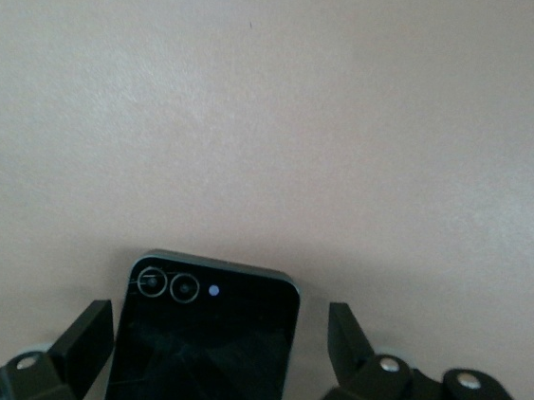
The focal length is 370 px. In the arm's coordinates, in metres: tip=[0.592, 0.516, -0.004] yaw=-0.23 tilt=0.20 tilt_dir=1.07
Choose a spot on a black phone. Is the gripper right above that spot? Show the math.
Black phone: pixel (209, 325)
Going straight down, the gripper lands at: (223, 311)
Gap right in the image ~ -0.006 m
Gap up in the image ~ -0.001 m
Image right, in the arm's axes = (cos(yaw), sin(yaw)) = (cos(-0.23), sin(-0.23)) = (0.974, -0.228)
Image up, in the arm's axes = (-sin(yaw), cos(yaw)) = (0.228, 0.974)
Move = gap right * image right + gap up * image up = -0.006 * (0.974, -0.228) + (-0.001) * (0.228, 0.974) = (-0.006, 0.000) m
Goal = tip + move = (0.592, 0.516) + (-0.006, 0.000) = (0.586, 0.516) m
Length of the move = sqrt((-0.006)**2 + 0.000**2) = 0.006 m
Lined up (within 0.02 m)? 0.006 < 0.02, so yes
